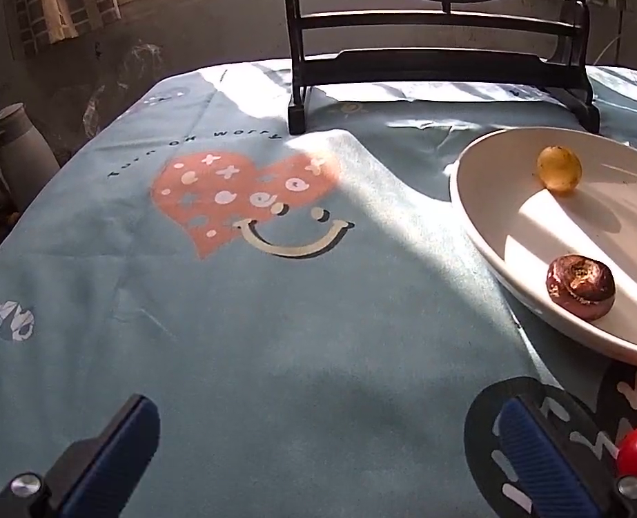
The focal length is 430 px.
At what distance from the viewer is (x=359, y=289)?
0.813ft

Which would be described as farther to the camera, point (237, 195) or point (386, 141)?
point (386, 141)

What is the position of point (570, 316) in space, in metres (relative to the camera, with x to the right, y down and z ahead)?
(0.117, 0.026, 0.171)

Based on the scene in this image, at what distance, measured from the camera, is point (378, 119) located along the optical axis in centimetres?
40.9

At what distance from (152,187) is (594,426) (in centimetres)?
35.4

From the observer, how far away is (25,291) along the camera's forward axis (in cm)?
25.8

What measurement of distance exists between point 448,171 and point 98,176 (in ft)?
1.054

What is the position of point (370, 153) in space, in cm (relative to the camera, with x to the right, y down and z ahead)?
(4.5, -9.2, 36.2)

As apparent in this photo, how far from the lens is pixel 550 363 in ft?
0.635

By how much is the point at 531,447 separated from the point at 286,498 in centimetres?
11.2

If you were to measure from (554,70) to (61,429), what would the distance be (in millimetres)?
591

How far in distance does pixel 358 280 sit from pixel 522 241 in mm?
113

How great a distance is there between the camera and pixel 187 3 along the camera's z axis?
91.3cm

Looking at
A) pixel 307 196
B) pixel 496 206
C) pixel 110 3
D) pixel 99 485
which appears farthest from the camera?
pixel 110 3

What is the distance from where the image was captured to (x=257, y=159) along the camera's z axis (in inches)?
14.39

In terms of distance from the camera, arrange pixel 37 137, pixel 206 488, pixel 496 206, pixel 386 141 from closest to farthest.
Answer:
pixel 206 488, pixel 496 206, pixel 386 141, pixel 37 137

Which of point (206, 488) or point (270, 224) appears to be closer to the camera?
point (206, 488)

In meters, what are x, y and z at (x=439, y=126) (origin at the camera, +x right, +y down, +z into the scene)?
(0.117, -0.130, 0.388)

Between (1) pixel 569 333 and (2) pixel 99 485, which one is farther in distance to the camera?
(1) pixel 569 333

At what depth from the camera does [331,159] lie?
0.357 metres

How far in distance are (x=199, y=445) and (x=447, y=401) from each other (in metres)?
0.119

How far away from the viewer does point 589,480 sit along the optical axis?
0.065 metres

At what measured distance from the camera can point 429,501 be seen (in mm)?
153
